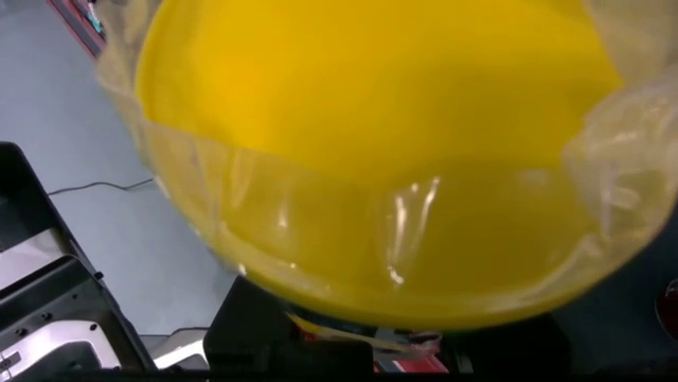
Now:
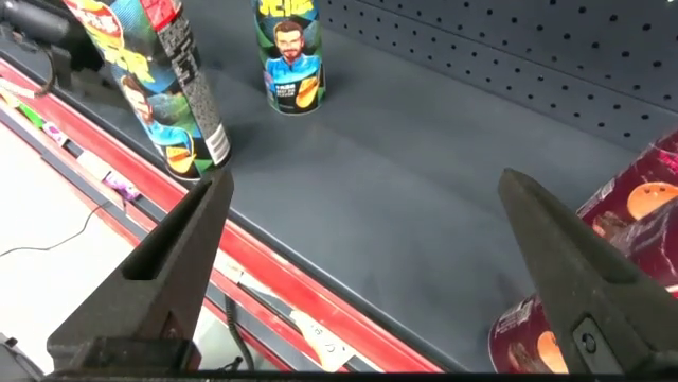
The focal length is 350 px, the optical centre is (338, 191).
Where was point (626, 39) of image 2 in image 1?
out of view
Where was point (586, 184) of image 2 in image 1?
out of view
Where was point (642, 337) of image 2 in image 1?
on the gripper
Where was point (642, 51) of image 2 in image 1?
out of view
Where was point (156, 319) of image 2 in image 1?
on the gripper
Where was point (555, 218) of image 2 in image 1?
on the gripper
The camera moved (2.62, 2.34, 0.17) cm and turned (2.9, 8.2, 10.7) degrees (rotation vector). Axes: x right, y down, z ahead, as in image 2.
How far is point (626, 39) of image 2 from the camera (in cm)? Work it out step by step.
Match in image 1: out of view, so can't triangulate
Depth ≈ 29.5 cm
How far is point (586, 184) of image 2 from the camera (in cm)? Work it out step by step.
Match in image 1: out of view, so can't triangulate
Depth ≈ 32.5 cm
